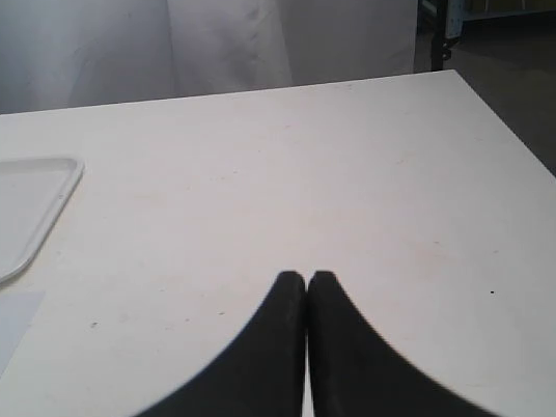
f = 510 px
(1) How far into the scene is pixel (278,211), counting from the camera in mm? Leave out the unit.
Solution: 457
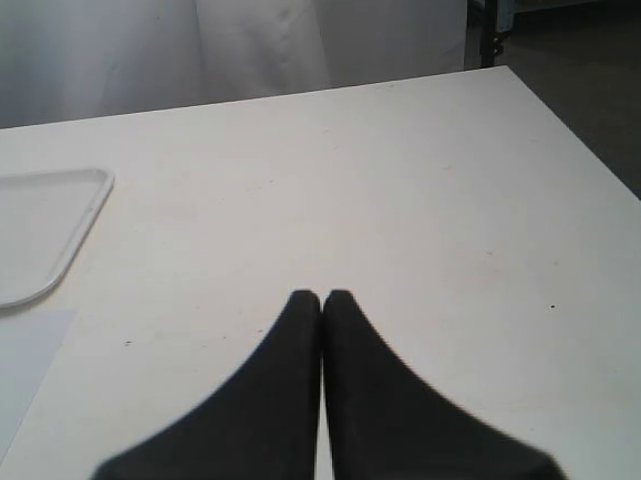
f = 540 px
(2) How far into the scene is pixel (153,80), counting from the camera in mm? Leave out the unit.
Solution: 828
